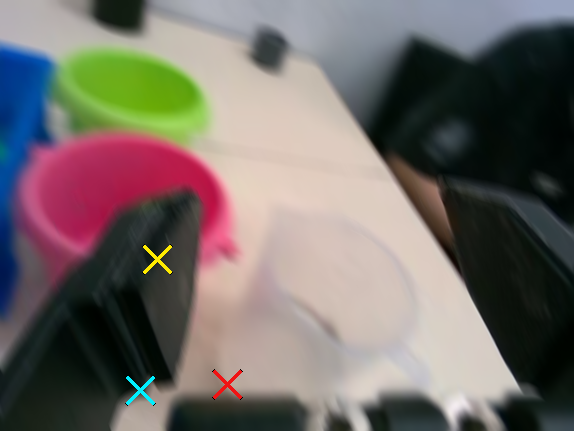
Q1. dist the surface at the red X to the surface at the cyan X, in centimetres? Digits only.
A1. 16.9

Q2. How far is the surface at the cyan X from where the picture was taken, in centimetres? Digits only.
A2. 6.6

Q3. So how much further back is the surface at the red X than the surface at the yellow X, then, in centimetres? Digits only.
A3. 15.5

